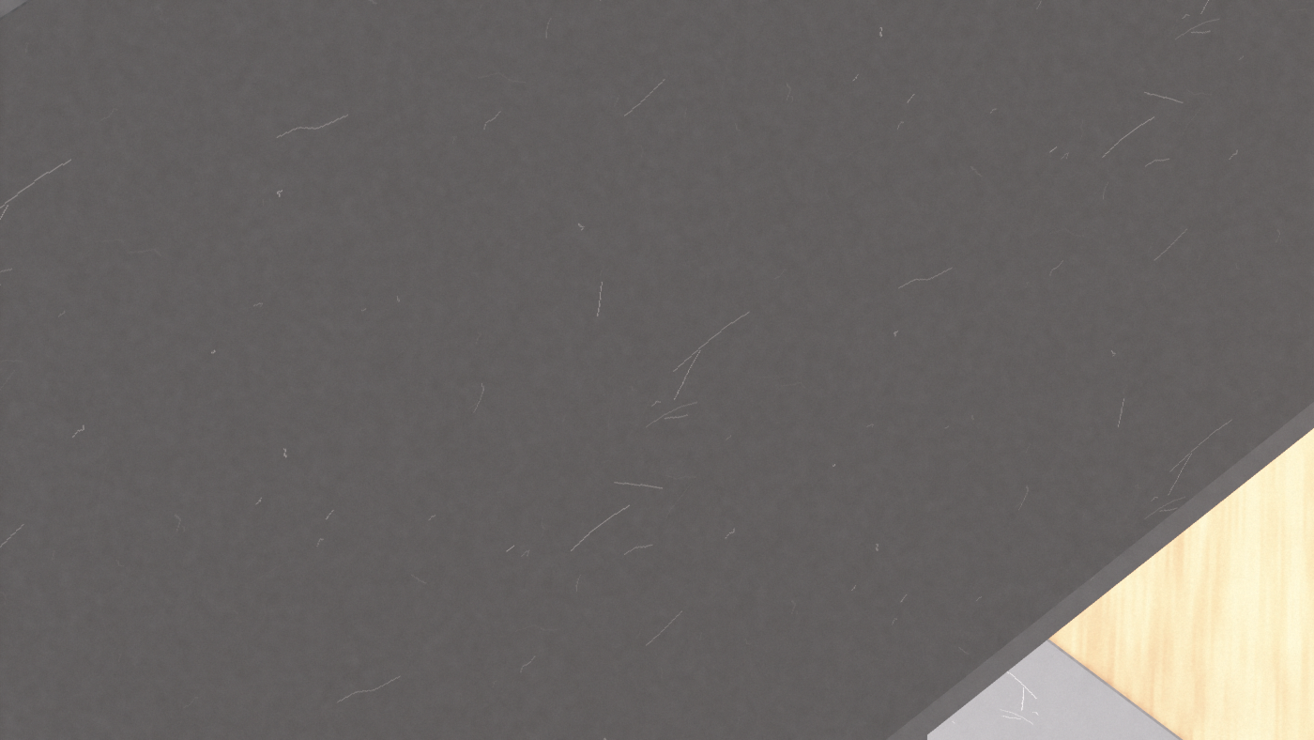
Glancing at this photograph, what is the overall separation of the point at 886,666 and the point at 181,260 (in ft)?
1.017

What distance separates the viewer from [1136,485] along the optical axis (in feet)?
4.061

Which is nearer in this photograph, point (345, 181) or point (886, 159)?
point (345, 181)

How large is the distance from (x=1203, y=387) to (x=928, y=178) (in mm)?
161

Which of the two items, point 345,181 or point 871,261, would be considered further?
point 871,261

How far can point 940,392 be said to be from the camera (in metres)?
1.148

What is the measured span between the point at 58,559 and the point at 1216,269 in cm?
34.8

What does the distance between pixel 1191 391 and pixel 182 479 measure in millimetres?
336

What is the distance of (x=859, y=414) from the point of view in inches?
44.39

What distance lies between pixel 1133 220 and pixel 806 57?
15.2 centimetres

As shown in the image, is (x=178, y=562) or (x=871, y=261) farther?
(x=871, y=261)

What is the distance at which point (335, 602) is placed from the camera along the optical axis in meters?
1.022

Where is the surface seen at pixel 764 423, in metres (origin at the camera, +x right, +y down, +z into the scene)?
(0.022, 0.011, 1.102)

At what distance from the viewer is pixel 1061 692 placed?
52.98 inches

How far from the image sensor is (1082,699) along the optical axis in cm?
134.4

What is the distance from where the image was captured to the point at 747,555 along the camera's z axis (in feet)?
3.694

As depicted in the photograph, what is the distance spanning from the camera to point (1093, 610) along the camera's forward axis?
1.376 meters

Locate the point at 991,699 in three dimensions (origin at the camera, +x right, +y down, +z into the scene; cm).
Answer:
(8.2, 8.1, 134.5)

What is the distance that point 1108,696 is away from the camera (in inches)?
52.94

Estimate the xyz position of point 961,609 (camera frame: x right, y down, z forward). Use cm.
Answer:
(6.7, 5.3, 120.9)

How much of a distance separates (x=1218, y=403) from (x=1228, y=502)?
15.7 centimetres
